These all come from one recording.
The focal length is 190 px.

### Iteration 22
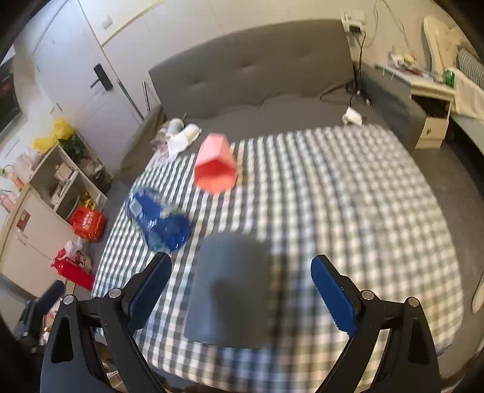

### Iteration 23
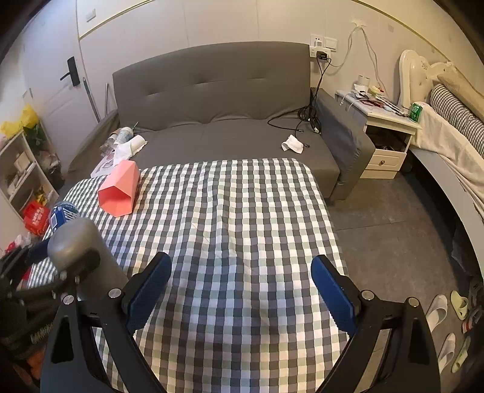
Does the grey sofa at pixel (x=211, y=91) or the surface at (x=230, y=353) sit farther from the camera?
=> The grey sofa at pixel (x=211, y=91).
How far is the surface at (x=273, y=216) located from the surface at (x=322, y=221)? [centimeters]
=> Approx. 7.0 cm.
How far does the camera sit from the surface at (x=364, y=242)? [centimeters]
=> Approx. 74.8 cm.
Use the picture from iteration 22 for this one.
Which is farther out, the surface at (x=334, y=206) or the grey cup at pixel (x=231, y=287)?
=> The surface at (x=334, y=206).
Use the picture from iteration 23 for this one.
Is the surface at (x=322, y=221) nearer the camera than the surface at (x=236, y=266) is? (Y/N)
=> N.
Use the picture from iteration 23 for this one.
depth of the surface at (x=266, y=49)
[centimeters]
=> Approx. 70.3 cm.
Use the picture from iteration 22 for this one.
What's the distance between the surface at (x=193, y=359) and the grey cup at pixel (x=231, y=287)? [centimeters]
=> Approx. 11.9 cm.
